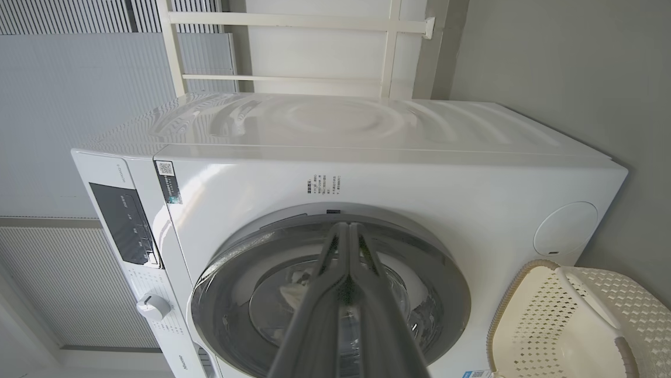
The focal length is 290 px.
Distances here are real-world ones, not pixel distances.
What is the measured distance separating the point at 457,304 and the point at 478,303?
0.323ft

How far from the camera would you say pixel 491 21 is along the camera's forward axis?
758 millimetres

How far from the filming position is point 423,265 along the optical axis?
0.398 meters

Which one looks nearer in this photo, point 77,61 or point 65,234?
point 77,61

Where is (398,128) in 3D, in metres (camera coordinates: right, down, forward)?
(0.110, -0.105, 0.493)

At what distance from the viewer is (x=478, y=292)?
48.9 cm

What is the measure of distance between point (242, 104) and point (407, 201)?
0.410 metres

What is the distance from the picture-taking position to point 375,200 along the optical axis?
0.396 meters

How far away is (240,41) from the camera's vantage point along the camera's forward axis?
1.021 m

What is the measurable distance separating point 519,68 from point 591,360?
608 mm

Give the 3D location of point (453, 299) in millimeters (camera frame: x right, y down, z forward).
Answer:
(180, 169, 431)

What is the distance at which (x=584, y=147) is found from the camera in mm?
440

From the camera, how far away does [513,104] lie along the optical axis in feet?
2.179

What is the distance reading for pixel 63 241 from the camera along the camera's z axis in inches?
51.94

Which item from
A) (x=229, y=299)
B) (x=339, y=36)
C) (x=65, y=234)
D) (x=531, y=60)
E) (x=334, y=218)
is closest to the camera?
(x=334, y=218)

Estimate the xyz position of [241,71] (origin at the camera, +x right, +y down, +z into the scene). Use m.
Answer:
(-0.353, -0.443, 1.071)

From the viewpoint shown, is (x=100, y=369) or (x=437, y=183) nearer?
(x=437, y=183)

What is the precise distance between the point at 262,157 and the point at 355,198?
0.138m

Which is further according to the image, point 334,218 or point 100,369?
point 100,369

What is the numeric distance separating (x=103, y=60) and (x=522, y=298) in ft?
4.719

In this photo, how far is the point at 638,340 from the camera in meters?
0.289

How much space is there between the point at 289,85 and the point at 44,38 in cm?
88.9

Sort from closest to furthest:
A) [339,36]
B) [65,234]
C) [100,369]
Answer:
[339,36], [65,234], [100,369]
